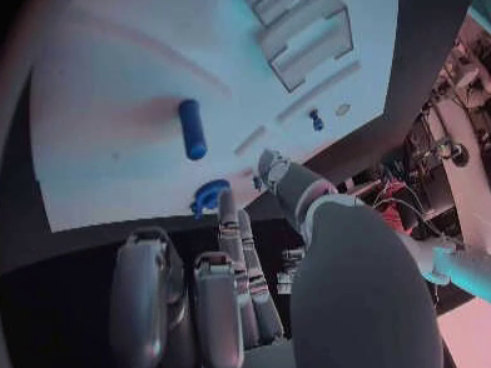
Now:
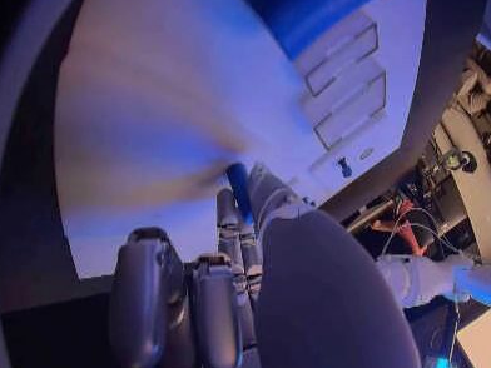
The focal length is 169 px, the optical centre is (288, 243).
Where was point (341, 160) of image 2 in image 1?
[312, 112]
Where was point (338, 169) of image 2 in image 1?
[310, 122]
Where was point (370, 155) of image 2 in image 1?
[347, 113]
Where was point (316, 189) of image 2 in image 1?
[289, 145]
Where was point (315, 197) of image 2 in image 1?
[288, 153]
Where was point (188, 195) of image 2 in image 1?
[148, 136]
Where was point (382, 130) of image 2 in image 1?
[359, 86]
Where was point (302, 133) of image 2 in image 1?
[263, 73]
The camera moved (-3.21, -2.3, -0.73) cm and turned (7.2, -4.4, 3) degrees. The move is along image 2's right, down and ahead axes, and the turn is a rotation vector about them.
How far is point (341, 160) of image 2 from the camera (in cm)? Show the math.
Same point in image 1: (312, 112)
Lens distortion: too large to triangulate
Depth ≈ 21.3 cm
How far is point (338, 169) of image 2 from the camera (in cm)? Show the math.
Same point in image 1: (310, 122)
Lens distortion: too large to triangulate
Depth ≈ 24.3 cm
